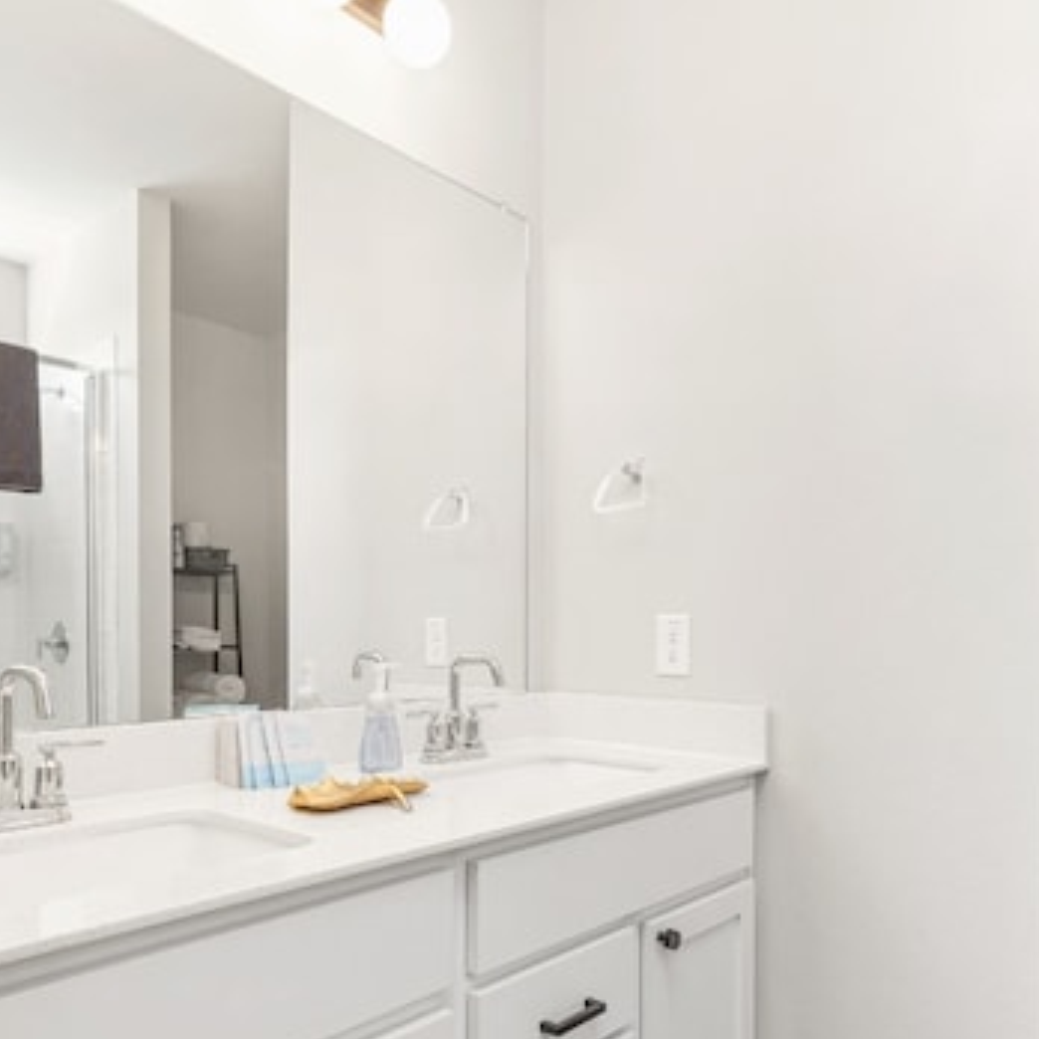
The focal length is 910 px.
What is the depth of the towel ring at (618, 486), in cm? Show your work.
Edges: (593, 492), (646, 492)
Real size ≈ 11.1 cm
Size in the image = 646 - 593 = 53 px
Depth = focal length × real size / size in the image = 910 × 11.1 / 53 = 190.6 cm
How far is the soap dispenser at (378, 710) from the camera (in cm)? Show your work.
Edges: (381, 658), (380, 776)
Real size ≈ 20.5 cm
Size in the image = √((381 - 380)² + (776 - 658)²) = 118 px
Depth = focal length × real size / size in the image = 910 × 20.5 / 118 = 158.1 cm
